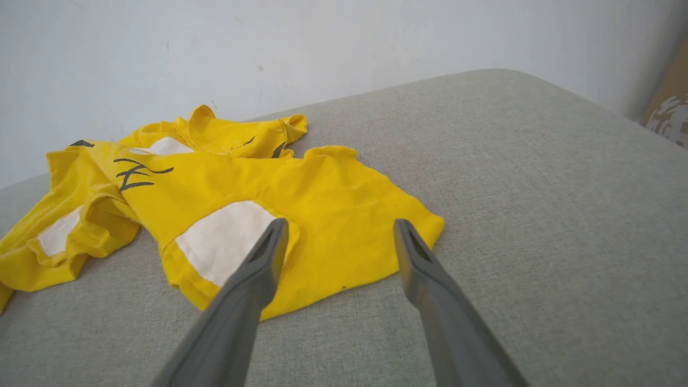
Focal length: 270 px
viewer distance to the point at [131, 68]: 50.8 cm
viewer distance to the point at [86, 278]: 20.4 cm
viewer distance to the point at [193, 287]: 15.8 cm
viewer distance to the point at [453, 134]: 26.5 cm
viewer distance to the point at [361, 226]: 18.4 cm
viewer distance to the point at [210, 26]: 47.4 cm
